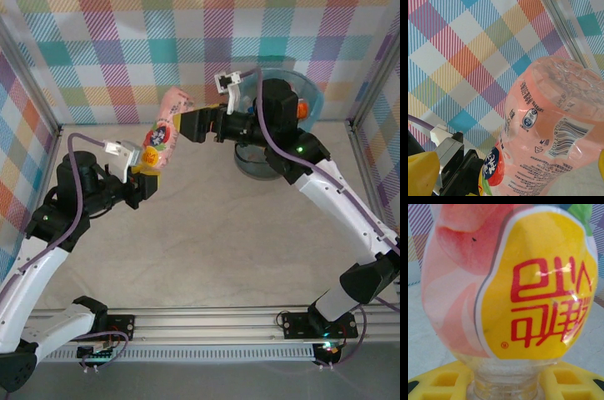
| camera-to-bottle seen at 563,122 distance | 0.091 m. |
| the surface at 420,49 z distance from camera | 0.565 m. |
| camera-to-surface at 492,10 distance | 0.597 m. |
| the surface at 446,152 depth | 0.182 m. |
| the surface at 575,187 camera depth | 0.492 m. |
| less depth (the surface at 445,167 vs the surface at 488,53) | The surface at 445,167. |
